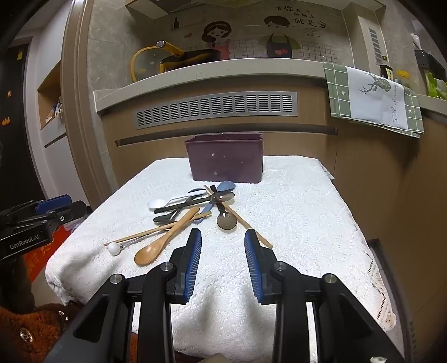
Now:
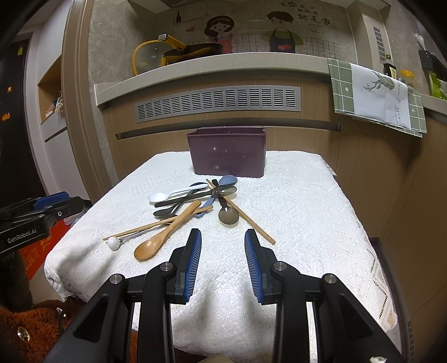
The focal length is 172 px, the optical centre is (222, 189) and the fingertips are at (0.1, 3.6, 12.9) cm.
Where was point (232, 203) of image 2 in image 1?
[229, 209]
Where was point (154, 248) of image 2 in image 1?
[154, 253]
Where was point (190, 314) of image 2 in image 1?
[190, 317]
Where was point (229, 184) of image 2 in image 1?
[227, 190]
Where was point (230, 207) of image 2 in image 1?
[228, 212]
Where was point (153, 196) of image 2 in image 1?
[152, 202]
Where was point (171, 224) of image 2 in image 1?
[171, 230]
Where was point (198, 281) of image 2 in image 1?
[197, 285]
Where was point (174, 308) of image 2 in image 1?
[174, 311]
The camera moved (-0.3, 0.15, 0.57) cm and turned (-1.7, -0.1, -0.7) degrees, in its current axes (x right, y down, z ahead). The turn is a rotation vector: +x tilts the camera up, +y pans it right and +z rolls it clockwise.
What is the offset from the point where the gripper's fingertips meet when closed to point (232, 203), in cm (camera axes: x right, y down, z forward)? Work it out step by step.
Match in image 1: (229, 209)
Lens distortion: small
Corrected for the turn = (229, 209) rotated by (1.7, 0.1, 0.7) degrees = (229, 204)
Disparity in x = 229 - 232 = -3 px, too small to triangulate
Estimated depth: about 30.0 cm
Right of the camera: about 1.6 cm
Down from the camera: about 2.5 cm
From the fingertips = (right, down, depth) - fingertips = (1.6, 2.5, 30.0) - (0.1, 3.6, 12.9) = (1.5, -1.1, 17.1) cm
Between the fingers? no
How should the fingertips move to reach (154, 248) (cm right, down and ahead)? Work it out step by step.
Match in image 1: (154, 253)
Lens distortion: too large to triangulate
Estimated depth: about 22.0 cm
Right of the camera: about -9.6 cm
Down from the camera: about 8.3 cm
From the fingertips = (right, down, depth) - fingertips = (-9.6, 8.3, 22.0) - (0.1, 3.6, 12.9) = (-9.7, 4.7, 9.1) cm
Between the fingers? no
